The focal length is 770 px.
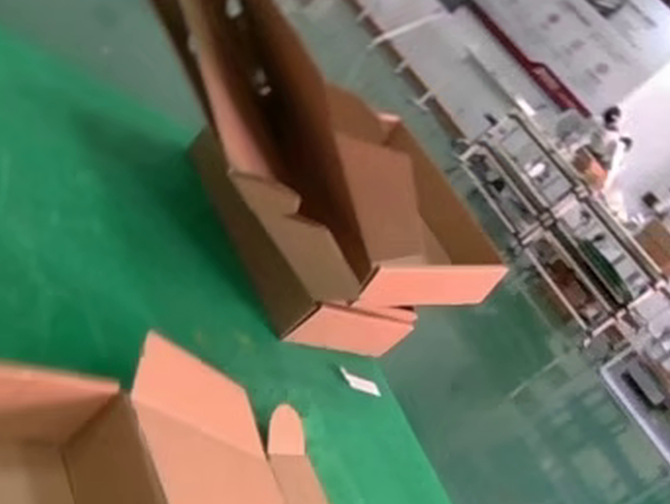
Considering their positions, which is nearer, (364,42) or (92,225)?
(92,225)

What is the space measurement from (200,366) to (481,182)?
593.9 cm

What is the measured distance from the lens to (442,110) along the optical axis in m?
6.623

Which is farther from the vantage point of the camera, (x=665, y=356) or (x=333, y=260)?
(x=665, y=356)

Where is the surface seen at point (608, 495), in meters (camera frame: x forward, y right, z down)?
(3.619, 1.302, 1.161)

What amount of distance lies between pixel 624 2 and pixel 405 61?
1.877 m

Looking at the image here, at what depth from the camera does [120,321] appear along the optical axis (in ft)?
1.699

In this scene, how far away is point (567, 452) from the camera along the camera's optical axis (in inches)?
141.40

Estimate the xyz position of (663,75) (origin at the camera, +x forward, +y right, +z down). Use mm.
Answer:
(5902, 2523, -1358)

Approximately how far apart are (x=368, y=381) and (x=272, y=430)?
0.216m

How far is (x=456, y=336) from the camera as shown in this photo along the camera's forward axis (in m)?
3.550

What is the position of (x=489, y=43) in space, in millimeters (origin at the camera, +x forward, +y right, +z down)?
(6641, 1329, -1793)

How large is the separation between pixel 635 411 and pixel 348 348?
480.6 cm

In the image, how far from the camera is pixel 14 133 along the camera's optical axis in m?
0.571

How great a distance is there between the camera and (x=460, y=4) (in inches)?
258.81

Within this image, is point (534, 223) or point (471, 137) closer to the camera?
point (534, 223)

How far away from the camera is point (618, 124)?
231.47 inches

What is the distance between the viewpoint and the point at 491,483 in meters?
2.744

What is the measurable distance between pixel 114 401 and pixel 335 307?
30.2 cm

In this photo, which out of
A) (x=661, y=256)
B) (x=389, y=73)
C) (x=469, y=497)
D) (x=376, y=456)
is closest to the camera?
(x=376, y=456)

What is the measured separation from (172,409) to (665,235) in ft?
16.855

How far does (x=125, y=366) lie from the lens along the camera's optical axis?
1.616 feet

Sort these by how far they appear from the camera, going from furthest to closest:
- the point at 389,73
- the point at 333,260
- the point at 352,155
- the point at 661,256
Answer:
the point at 389,73 > the point at 661,256 > the point at 333,260 > the point at 352,155
